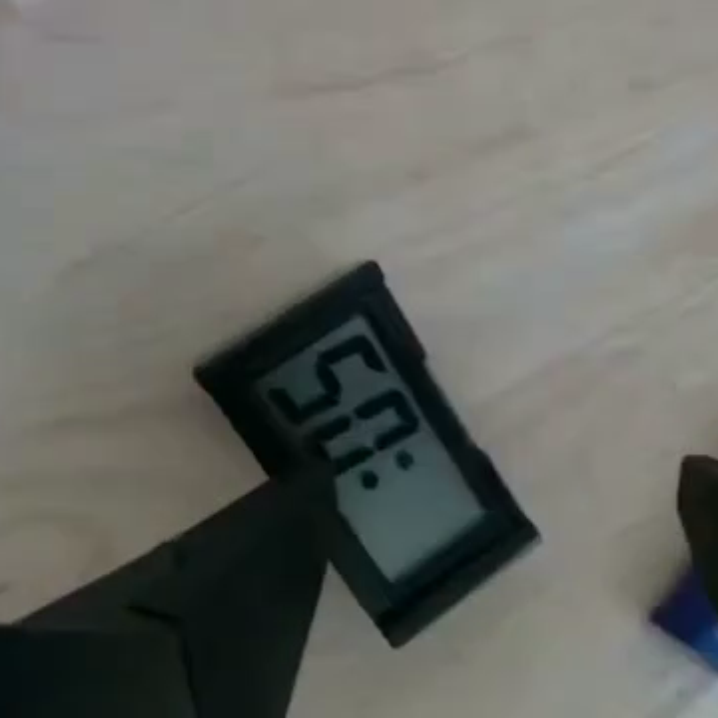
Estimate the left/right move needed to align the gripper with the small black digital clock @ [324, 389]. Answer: Left by 3.0 cm
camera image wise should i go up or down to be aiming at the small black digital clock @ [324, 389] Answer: Up
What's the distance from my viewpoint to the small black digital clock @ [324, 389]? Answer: ~10.8 cm
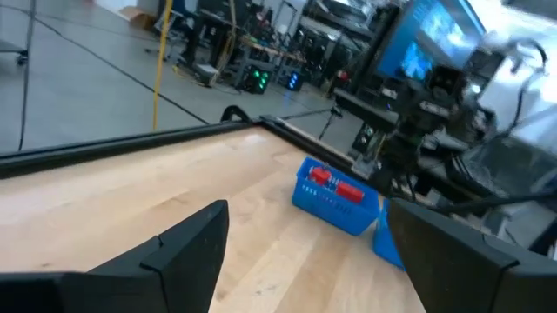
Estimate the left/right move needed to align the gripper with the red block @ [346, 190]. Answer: Right by 10.2 cm
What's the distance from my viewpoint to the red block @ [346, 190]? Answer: ~48.5 cm
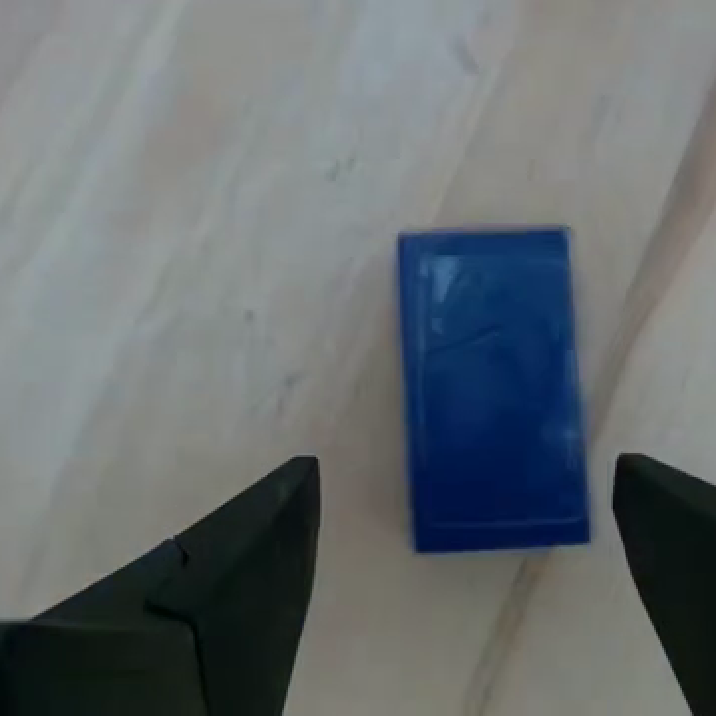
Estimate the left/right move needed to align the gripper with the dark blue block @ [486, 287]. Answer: Right by 0.5 cm
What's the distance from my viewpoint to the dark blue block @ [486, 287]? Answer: ~12.5 cm
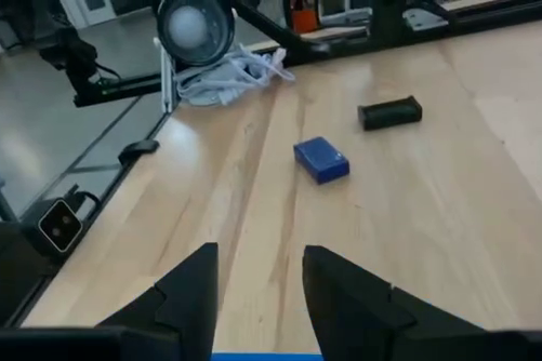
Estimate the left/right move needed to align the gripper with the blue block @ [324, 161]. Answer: Right by 8.8 cm
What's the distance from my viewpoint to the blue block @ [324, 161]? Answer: ~34.9 cm
